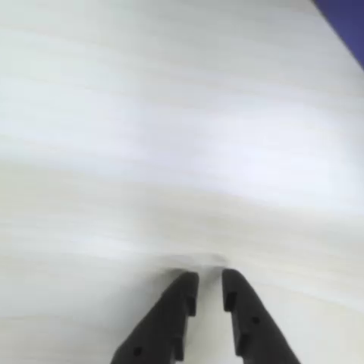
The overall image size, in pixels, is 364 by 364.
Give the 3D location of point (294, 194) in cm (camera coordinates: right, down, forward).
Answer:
(5.4, 0.6, 13.0)

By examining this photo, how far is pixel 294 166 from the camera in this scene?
0.130 meters

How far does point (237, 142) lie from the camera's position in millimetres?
129

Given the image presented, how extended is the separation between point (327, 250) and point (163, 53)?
4.82 inches

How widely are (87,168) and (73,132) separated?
18 mm

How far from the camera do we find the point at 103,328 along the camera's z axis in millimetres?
118

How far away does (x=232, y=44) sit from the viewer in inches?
5.16

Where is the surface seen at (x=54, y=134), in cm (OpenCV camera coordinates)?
(-6.0, -2.2, 12.3)

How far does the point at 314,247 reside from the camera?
0.423ft

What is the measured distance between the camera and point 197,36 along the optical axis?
129 millimetres

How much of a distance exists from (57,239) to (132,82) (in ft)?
0.270

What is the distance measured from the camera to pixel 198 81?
12.9 cm

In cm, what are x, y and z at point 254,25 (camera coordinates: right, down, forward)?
(3.4, -7.4, 13.2)

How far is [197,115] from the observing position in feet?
0.420

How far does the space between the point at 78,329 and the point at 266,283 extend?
0.092 m

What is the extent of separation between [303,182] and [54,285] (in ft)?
0.421

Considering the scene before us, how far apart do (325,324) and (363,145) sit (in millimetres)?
89

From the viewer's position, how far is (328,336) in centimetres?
12.7
